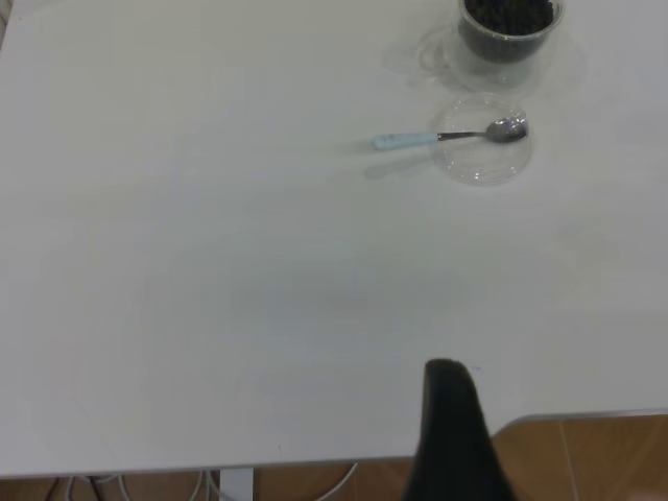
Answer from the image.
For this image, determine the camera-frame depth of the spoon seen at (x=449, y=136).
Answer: 553 millimeters
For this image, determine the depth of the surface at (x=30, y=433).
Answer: 451 millimeters
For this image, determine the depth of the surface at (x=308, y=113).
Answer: 568 millimeters
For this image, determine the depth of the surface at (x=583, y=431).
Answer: 1176 millimeters
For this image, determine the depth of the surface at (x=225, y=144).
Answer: 554 millimeters
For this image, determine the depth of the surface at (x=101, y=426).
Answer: 452 millimeters
